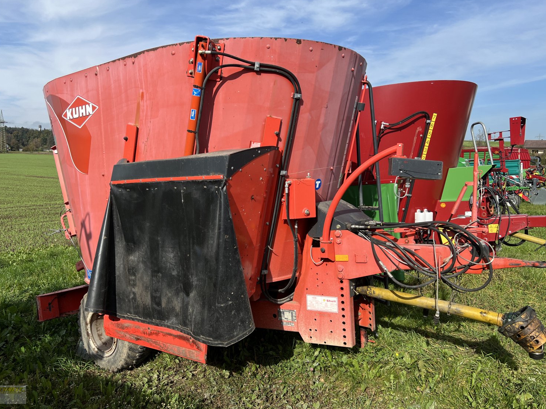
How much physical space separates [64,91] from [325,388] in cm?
333

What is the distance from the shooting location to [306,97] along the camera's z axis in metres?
2.79

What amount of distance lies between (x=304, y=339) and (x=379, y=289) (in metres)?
0.68

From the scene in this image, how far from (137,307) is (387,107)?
3.37 m

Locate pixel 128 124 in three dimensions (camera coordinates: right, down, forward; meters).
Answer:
(-1.11, -0.62, 3.09)

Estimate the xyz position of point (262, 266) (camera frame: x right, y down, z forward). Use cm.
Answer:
(-8, 44, 289)

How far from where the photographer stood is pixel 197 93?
2.73 m

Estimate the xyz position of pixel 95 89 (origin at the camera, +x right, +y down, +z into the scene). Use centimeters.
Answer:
(-145, -94, 326)

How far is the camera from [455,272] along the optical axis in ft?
8.98

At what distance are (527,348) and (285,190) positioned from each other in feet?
5.71

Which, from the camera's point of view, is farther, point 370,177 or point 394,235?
point 370,177

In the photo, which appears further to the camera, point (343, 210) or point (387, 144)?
point (387, 144)

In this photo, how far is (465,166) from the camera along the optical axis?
5.51 meters

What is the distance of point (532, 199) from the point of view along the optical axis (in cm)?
1581

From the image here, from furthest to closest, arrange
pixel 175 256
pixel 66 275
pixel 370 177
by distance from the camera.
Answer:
pixel 66 275 > pixel 370 177 > pixel 175 256

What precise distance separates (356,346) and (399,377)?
53 cm

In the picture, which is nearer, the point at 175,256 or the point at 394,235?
the point at 175,256

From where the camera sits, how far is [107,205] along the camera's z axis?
294 centimetres

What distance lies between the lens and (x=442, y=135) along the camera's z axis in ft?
15.3

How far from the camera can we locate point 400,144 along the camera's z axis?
2593 mm

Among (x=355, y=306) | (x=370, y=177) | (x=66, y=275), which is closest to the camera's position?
(x=355, y=306)

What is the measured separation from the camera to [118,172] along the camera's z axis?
2920mm

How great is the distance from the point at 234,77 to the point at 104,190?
60.3 inches
